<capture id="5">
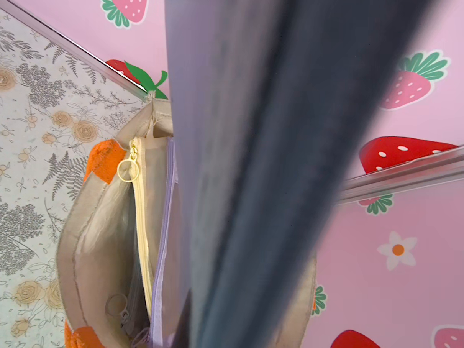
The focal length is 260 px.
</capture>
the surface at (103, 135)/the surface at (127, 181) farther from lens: the surface at (103, 135)
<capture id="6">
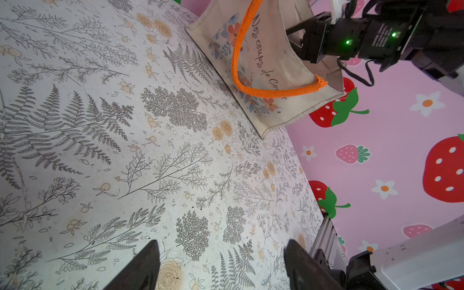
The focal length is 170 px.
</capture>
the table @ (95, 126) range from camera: 19.9 cm
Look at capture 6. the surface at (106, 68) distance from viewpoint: 23.7 cm
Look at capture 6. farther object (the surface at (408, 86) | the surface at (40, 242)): the surface at (408, 86)
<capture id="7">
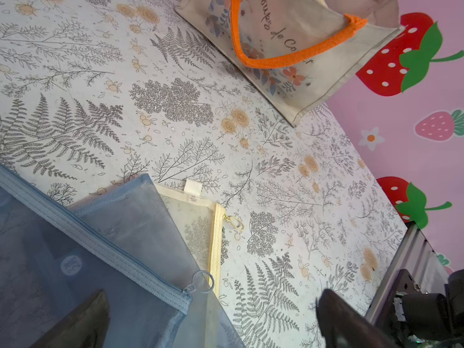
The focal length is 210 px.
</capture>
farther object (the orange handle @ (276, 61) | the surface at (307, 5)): the orange handle @ (276, 61)
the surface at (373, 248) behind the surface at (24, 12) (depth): 18.9 cm
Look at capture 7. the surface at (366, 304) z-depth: 35.7 cm
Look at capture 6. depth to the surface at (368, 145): 56.5 cm
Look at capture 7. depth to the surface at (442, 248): 56.5 cm
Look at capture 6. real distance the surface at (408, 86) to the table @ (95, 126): 75.0 cm
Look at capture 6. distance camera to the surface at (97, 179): 17.9 cm
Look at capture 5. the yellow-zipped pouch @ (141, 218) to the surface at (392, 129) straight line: 41.8 cm
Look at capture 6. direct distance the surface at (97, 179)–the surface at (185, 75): 25.4 cm
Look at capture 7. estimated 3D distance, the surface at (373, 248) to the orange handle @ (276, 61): 37.5 cm
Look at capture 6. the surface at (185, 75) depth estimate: 35.5 cm
